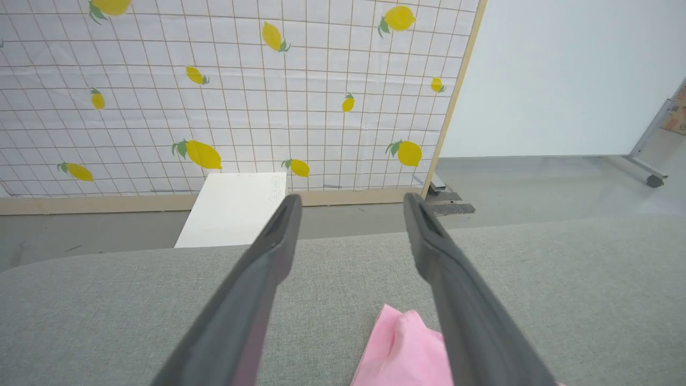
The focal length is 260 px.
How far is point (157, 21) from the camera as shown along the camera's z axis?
1.659 ft

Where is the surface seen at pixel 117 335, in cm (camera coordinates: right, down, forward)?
(-17.8, 12.2, 19.9)

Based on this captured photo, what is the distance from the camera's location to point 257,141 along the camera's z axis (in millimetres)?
695

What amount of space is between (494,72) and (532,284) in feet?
2.607

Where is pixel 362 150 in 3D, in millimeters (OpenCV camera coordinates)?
(62, -92, 756)

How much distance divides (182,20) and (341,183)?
0.548 meters

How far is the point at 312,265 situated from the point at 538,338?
0.212 meters

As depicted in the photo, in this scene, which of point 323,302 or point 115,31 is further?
point 115,31

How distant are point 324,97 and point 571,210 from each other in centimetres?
96.9

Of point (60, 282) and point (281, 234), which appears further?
point (60, 282)

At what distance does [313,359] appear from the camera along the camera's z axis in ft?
0.634

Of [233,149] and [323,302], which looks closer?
[323,302]

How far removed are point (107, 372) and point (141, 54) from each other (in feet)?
1.955

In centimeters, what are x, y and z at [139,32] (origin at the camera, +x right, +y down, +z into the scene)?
(-40.7, -30.2, 51.1)

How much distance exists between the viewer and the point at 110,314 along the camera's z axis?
213 mm

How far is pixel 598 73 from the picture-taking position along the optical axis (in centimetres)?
90.0

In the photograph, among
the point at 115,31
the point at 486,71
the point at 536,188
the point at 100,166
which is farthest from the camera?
the point at 536,188

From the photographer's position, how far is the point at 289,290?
24.4 centimetres

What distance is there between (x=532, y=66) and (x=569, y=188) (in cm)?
54.1

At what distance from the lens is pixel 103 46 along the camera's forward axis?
1.682 feet

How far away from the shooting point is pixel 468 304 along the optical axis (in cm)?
6.2

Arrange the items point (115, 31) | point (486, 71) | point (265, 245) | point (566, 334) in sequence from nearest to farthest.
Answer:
1. point (265, 245)
2. point (566, 334)
3. point (115, 31)
4. point (486, 71)

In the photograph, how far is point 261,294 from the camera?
0.071 metres
